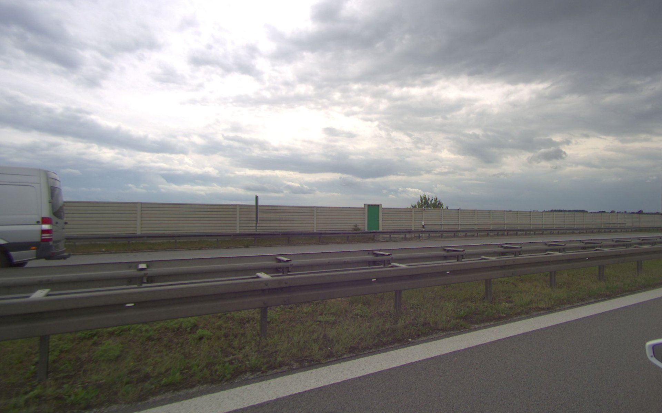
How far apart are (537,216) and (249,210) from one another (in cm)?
2874

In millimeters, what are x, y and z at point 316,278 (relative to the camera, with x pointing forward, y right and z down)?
(3808, -196, 747)

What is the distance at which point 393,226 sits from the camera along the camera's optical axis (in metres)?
25.0

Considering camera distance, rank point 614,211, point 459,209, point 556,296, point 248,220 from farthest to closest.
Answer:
1. point 614,211
2. point 459,209
3. point 248,220
4. point 556,296

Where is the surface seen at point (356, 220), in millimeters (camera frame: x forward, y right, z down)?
(23856, 1612, 744)

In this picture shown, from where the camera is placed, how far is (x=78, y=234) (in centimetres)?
868

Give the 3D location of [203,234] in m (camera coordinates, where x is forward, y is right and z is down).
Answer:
(17.15, -6.54, 1.22)

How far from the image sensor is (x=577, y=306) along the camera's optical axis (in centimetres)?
541

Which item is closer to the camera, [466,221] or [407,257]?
[407,257]

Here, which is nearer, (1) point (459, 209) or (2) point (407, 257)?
(2) point (407, 257)

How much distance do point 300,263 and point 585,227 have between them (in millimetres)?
43891

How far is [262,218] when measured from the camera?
20508 mm

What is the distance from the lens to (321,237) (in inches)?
829

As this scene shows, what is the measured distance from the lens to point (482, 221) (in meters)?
29.6

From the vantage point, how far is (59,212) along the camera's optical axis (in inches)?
336

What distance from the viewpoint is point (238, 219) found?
19779 millimetres

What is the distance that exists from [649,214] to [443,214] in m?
42.4

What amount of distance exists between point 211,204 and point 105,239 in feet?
33.3

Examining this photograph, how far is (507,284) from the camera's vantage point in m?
6.82

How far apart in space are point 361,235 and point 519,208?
1880 centimetres

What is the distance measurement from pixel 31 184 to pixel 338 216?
1669 centimetres

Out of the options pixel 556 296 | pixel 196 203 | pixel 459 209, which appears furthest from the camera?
pixel 459 209

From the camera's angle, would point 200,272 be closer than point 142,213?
Yes
